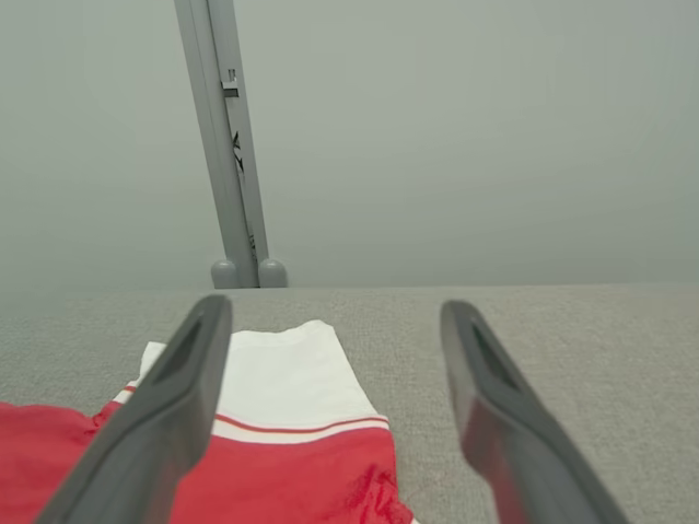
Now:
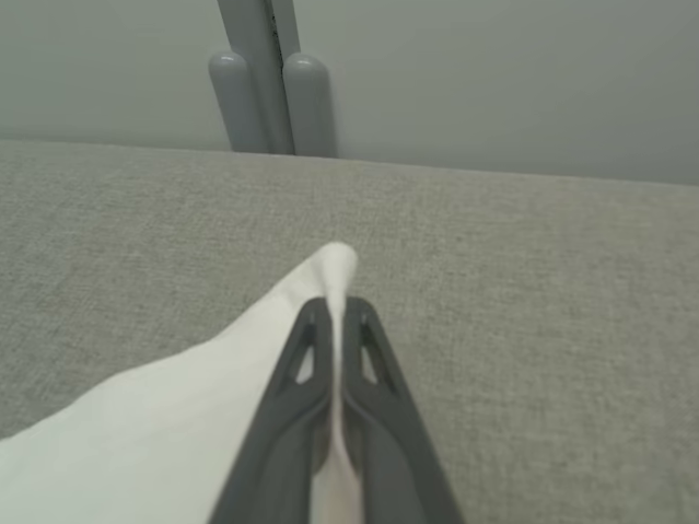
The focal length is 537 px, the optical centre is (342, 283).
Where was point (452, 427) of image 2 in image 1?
[388, 332]
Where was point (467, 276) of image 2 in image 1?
[393, 299]
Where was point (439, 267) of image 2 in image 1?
[381, 298]
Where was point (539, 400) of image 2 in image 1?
[420, 325]
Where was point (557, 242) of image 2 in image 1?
[429, 288]
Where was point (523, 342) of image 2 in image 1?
[414, 313]
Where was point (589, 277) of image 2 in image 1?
[441, 296]
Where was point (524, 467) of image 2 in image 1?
[414, 338]
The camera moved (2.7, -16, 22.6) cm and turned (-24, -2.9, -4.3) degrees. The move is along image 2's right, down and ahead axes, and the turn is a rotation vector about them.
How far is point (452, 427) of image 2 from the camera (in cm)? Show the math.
In image 1: (388, 332)
Lens distortion: small
Without the rotation = (388, 332) rotated by (24, 2.9, 4.3) degrees = (424, 105)
Shift in y = 105 - 427 = -322 px
Pixels from centre = 105 - 283 = -178 px
Depth = (focal length × move down - pixels from centre × move ahead) / shift = (537 × (-16) - (-178) × 22.6) / (-322) = (-8592 - (-4022.8)) / (-322) = -4569.2 / (-322) = 14.2 cm
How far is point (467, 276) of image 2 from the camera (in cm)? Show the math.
In image 1: (393, 299)
Lens distortion: small
Without the rotation = (393, 299) rotated by (24, 2.9, 4.3) degrees = (434, 68)
Shift in y = 68 - 276 = -208 px
Pixels from centre = 68 - 283 = -215 px
Depth = (focal length × move down - pixels from centre × move ahead) / shift = (537 × (-16) - (-215) × 22.6) / (-208) = (-8592 - (-4859)) / (-208) = -3733 / (-208) = 17.9 cm
